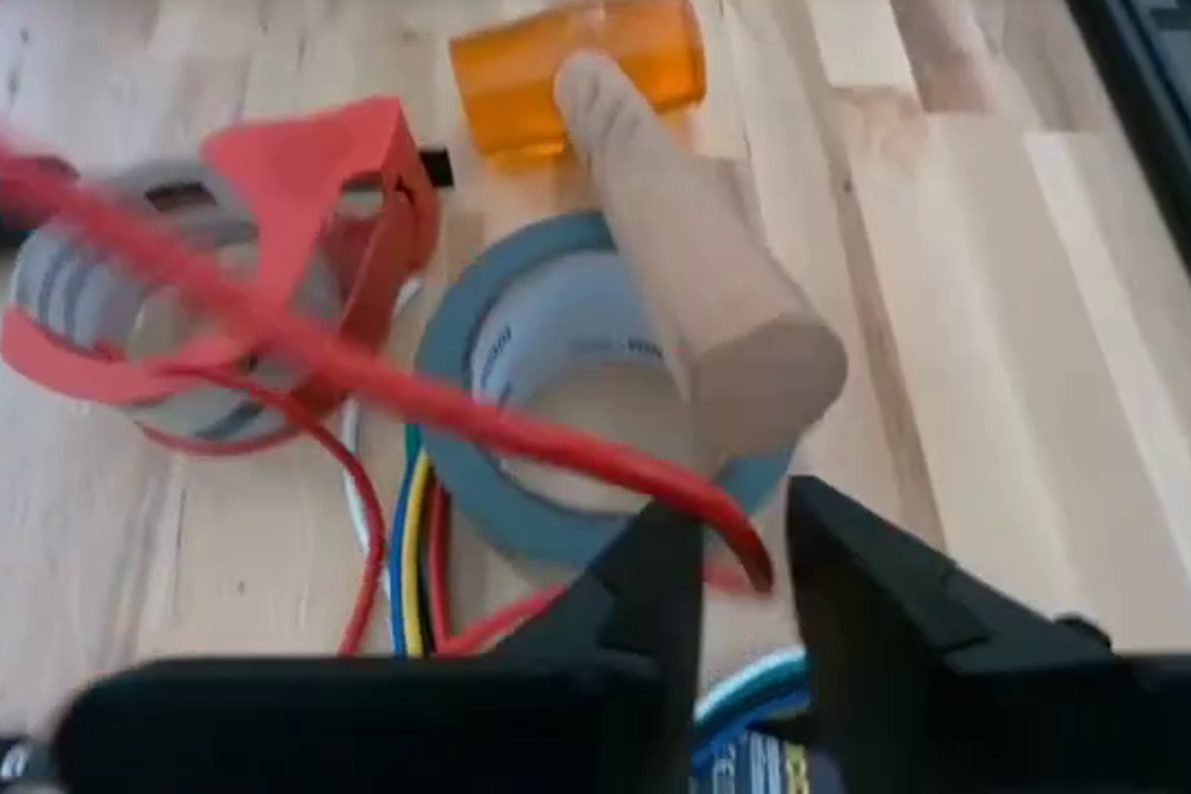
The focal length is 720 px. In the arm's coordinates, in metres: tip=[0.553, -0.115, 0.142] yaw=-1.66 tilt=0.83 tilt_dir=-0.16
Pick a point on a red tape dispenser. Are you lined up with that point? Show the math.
Red tape dispenser: pixel (303, 199)
Where the gripper would land if lowered straight down: (671, 644)
Error right in the image ≈ -0.119 m
Error up in the image ≈ 0.121 m
Image right, in the arm's axes = (cos(yaw), sin(yaw)) = (cos(-1.66), sin(-1.66)) = (-0.089, -0.996)
Image up, in the arm's axes = (-sin(yaw), cos(yaw)) = (0.996, -0.089)
Move = error right * image right + error up * image up = -0.119 * (-0.089, -0.996) + 0.121 * (0.996, -0.089) = (0.131, 0.108) m
Goal = tip + move = (0.553, -0.115) + (0.131, 0.108) = (0.684, -0.007) m
Length of the move = sqrt(0.131^2 + 0.108^2) = 0.170 m
Lined up (within 0.02 m)? 0.170 >= 0.02, so no
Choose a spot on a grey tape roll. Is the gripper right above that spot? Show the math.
Grey tape roll: pixel (82, 296)
Where the gripper would land if lowered straight down: (671, 644)
Error right in the image ≈ -0.188 m
Error up in the image ≈ 0.094 m
Image right, in the arm's axes = (cos(yaw), sin(yaw)) = (cos(-1.66), sin(-1.66)) = (-0.089, -0.996)
Image up, in the arm's axes = (-sin(yaw), cos(yaw)) = (0.996, -0.089)
Move = error right * image right + error up * image up = -0.188 * (-0.089, -0.996) + 0.094 * (0.996, -0.089) = (0.110, 0.179) m
Goal = tip + move = (0.553, -0.115) + (0.110, 0.179) = (0.663, 0.064) m
Length of the move = sqrt(0.110^2 + 0.179^2) = 0.210 m
Lined up (within 0.02 m)? 0.210 >= 0.02, so no
